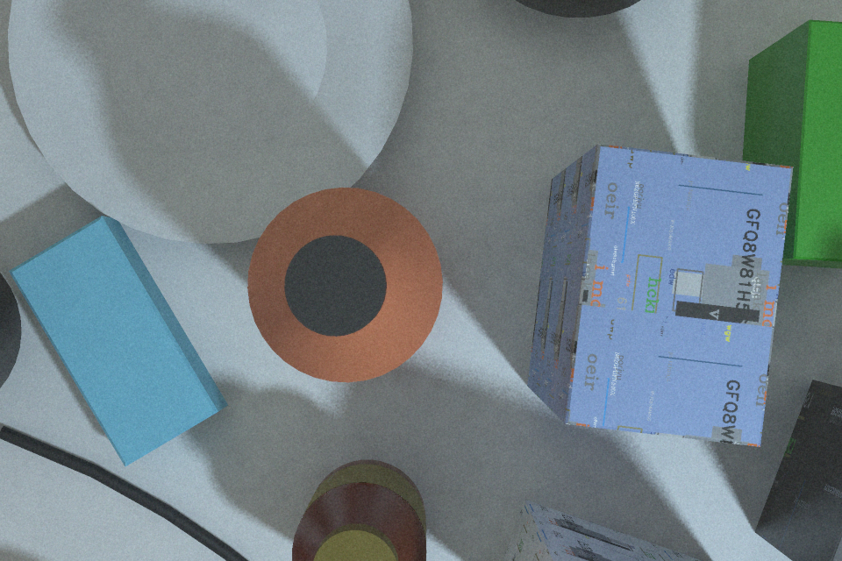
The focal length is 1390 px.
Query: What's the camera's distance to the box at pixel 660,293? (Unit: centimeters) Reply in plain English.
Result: 43 cm, roughly.
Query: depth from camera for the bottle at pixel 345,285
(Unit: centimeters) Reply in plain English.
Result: About 41 cm.
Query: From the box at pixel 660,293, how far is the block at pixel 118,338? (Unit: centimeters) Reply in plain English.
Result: Around 23 cm, point to point.
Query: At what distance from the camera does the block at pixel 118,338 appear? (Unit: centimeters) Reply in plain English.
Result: 56 cm.
